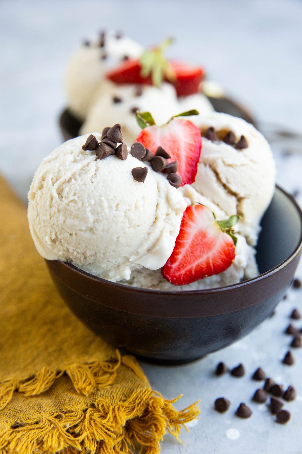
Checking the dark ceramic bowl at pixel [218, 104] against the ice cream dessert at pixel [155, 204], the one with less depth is the ice cream dessert.
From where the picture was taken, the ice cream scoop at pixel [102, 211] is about 25.0 centimetres away.
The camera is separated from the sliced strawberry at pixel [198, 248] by 26.6 centimetres.
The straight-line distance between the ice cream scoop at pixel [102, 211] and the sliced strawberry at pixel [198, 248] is 4.2 centimetres.
